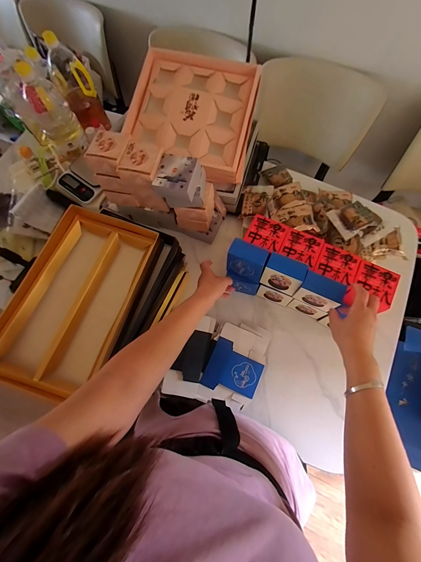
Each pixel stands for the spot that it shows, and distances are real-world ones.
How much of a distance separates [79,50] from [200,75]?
0.724 m

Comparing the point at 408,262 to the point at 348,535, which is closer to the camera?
the point at 348,535

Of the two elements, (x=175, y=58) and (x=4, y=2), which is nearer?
(x=175, y=58)

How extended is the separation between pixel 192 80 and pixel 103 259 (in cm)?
56.7

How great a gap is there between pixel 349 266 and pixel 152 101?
0.716 metres

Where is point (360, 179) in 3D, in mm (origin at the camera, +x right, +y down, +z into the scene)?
(739, -503, 1281)

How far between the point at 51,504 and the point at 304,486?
19.52 inches

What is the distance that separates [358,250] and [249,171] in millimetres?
403

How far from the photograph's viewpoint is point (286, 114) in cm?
103.6

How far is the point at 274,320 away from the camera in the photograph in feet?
2.308

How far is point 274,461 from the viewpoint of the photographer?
431 mm

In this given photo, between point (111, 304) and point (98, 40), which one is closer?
point (111, 304)

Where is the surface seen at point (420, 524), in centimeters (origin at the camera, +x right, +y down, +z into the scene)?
(23.4, 27.2, 28.9)

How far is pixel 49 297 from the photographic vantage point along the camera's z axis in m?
0.581

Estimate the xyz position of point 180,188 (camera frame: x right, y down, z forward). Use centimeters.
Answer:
(-6.4, -20.1, 56.2)

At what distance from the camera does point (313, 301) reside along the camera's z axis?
1.882ft

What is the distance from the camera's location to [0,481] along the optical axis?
7.82 inches

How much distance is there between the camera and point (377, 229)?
71.7 cm

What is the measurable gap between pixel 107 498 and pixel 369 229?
800 millimetres

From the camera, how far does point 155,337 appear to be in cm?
45.2

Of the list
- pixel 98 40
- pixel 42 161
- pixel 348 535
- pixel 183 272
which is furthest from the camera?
pixel 98 40

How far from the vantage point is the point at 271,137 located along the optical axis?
1.114 meters

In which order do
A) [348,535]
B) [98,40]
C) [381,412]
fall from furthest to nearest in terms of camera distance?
[98,40], [381,412], [348,535]
